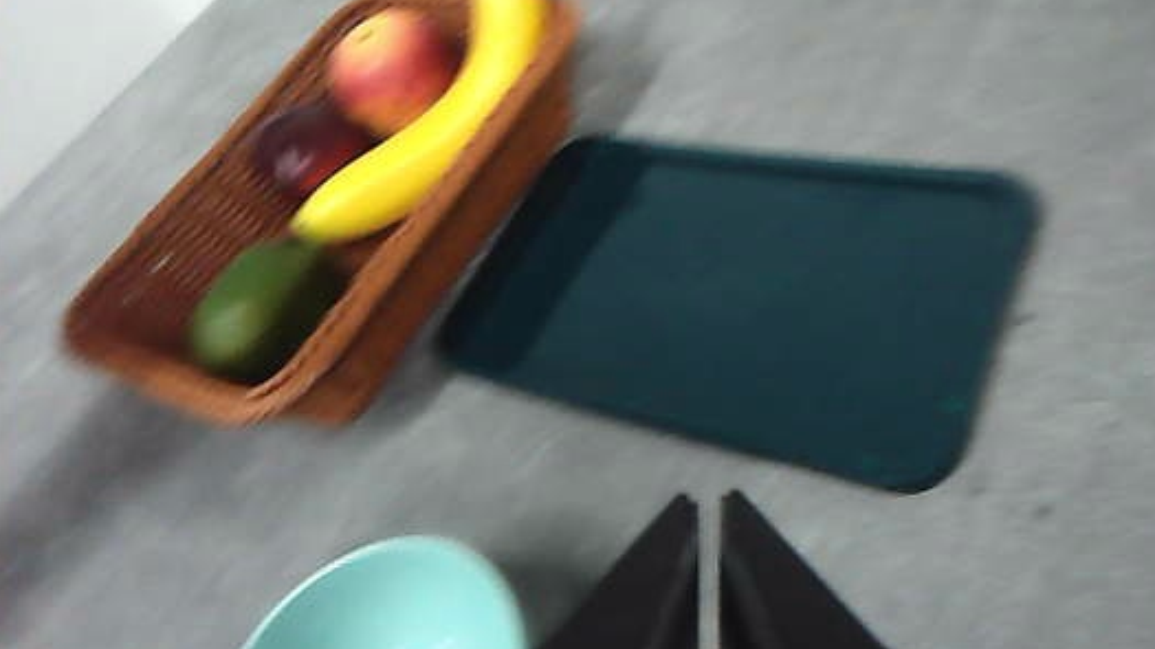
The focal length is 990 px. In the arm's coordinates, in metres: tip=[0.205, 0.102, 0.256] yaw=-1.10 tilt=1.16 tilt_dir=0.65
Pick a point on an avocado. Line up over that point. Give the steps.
Avocado: pixel (256, 304)
Spot straight below the gripper: below the image
Error right in the image ≈ -0.292 m
Error up in the image ≈ 0.258 m
Image right, in the arm's axes = (cos(yaw), sin(yaw)) = (cos(-1.10), sin(-1.10)) = (0.454, -0.891)
Image up, in the arm's axes = (-sin(yaw), cos(yaw)) = (0.891, 0.454)
Move = error right × image right + error up × image up = -0.292 × (0.454, -0.891) + 0.258 × (0.891, 0.454) = (0.097, 0.377) m
New position = tip + move = (0.205, 0.102) + (0.097, 0.377) = (0.302, 0.479) m
Distance to move = √(0.097² + 0.377²) = 0.389 m
Lined up before moving (within 0.02 m)? 0.389 ≥ 0.02, so no
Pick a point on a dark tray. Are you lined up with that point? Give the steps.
Dark tray: pixel (753, 304)
Spot straight below the gripper: below the image
Error right in the image ≈ -0.060 m
Error up in the image ≈ 0.241 m
Image right, in the arm's axes = (cos(yaw), sin(yaw)) = (cos(-1.10), sin(-1.10)) = (0.454, -0.891)
Image up, in the arm's axes = (-sin(yaw), cos(yaw)) = (0.891, 0.454)
Move = error right × image right + error up × image up = -0.060 × (0.454, -0.891) + 0.241 × (0.891, 0.454) = (0.187, 0.163) m
New position = tip + move = (0.205, 0.102) + (0.187, 0.163) = (0.392, 0.265) m
Distance to move = √(0.187² + 0.163²) = 0.248 m
Lined up (within 0.02 m)? 0.248 ≥ 0.02, so no
